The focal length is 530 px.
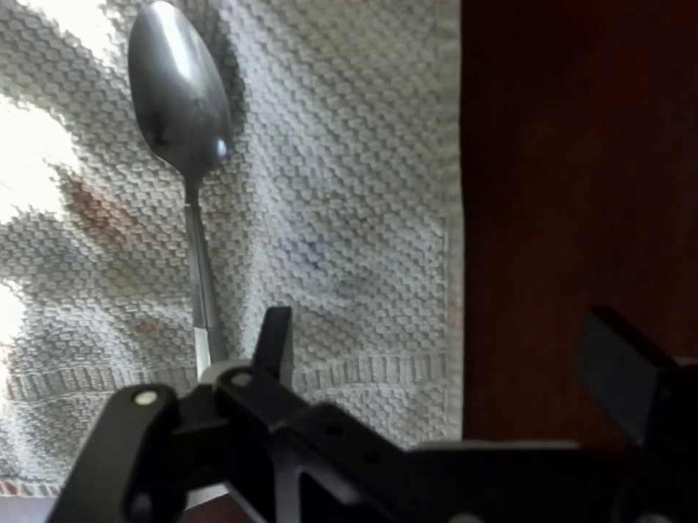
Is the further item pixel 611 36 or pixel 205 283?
pixel 205 283

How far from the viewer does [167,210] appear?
0.20 meters

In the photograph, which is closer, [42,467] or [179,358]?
[179,358]

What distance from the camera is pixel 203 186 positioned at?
0.637ft

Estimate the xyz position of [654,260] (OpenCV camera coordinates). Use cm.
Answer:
(11.1, 0.0, 19.7)

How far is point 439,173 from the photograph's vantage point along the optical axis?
0.19 m

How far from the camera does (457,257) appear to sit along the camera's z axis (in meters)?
0.20

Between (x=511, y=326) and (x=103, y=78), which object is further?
(x=511, y=326)

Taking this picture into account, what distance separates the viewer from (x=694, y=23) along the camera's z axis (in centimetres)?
16.4

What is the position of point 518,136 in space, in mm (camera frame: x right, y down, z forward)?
(57, -42, 181)

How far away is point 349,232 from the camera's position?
19.6cm

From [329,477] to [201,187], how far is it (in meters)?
0.14

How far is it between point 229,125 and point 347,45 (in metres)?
0.05

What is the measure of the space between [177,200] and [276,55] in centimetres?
6.5

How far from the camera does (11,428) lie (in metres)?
0.25

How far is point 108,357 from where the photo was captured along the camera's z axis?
23.3 centimetres

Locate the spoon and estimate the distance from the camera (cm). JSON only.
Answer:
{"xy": [181, 109], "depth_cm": 17.8}

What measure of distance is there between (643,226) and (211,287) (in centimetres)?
16.2
